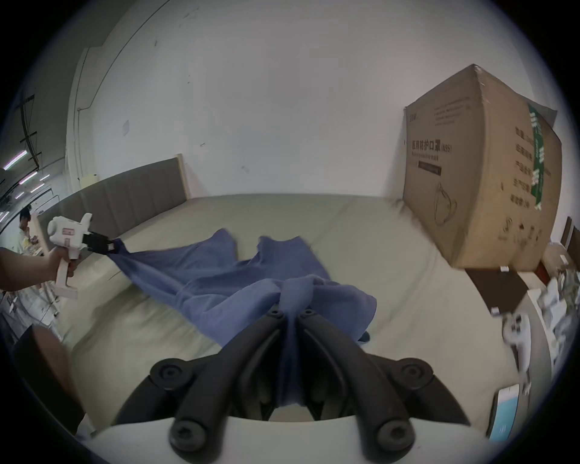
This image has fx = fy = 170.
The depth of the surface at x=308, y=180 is 0.935 m.
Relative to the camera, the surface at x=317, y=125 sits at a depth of 0.778 m.
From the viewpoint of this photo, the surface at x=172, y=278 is 0.313 m away.
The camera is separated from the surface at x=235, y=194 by 1.089 m.
